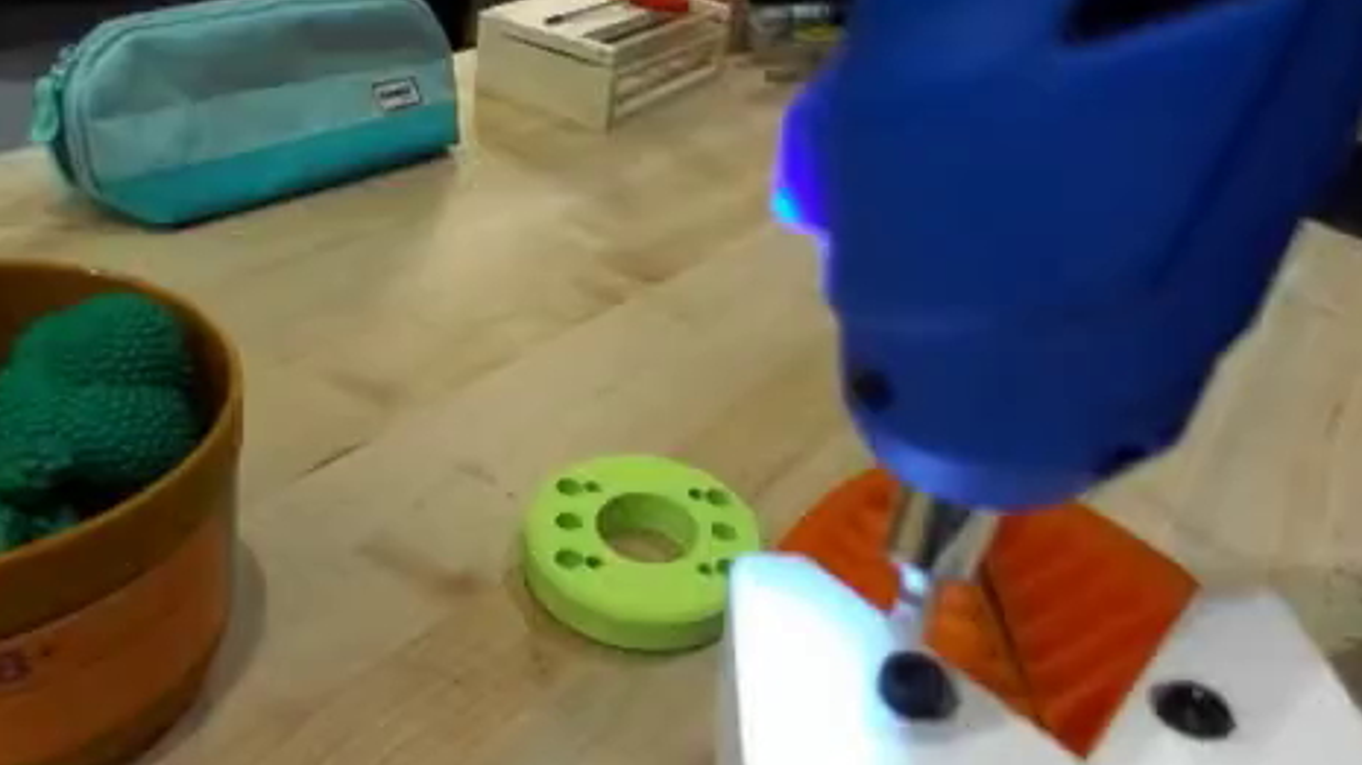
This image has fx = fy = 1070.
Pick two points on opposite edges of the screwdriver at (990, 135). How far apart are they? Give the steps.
True size ~ 4.3 cm
Edge pixels: (831, 61), (1277, 269)
Size in pixels = sqrt((1277 - 831)**2 + (269 - 61)**2) = 492 px
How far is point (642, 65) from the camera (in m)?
0.703
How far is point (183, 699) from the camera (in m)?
0.302
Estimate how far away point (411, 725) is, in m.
0.319
